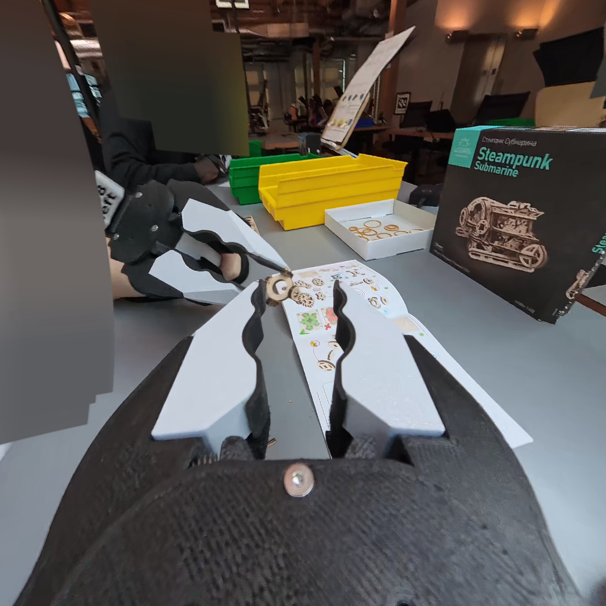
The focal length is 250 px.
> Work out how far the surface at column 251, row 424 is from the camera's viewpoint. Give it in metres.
Maybe 0.074 m.
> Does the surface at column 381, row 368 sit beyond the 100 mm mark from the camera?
No.
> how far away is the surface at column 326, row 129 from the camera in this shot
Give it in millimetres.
Maybe 1279 mm.
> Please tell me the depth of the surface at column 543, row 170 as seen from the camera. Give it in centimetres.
24.2 cm from the camera.
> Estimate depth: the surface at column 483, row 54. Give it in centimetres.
Looks like 481.3 cm.
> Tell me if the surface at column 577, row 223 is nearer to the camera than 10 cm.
No.
